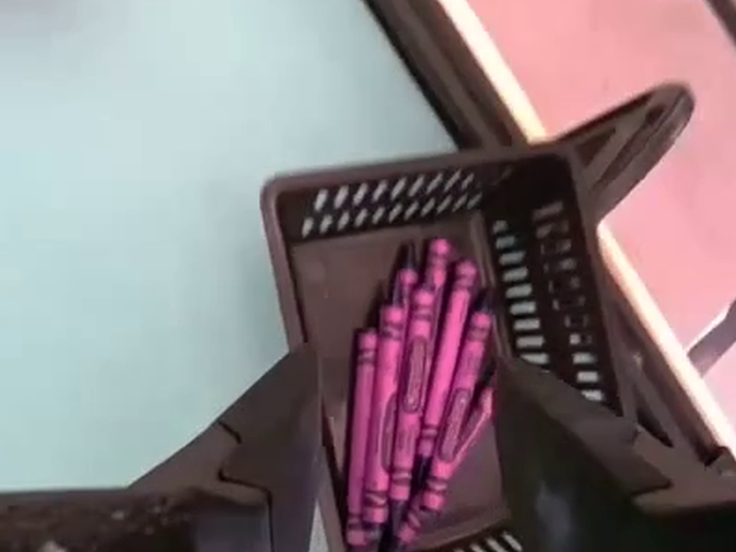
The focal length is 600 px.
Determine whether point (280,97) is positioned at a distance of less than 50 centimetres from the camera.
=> yes
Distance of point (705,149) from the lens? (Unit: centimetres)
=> 111.6 centimetres
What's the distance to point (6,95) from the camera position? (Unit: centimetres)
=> 21.2 centimetres
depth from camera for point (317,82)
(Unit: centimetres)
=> 25.1 centimetres
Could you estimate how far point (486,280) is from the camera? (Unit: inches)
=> 9.9 inches
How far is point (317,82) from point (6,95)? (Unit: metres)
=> 0.117 metres
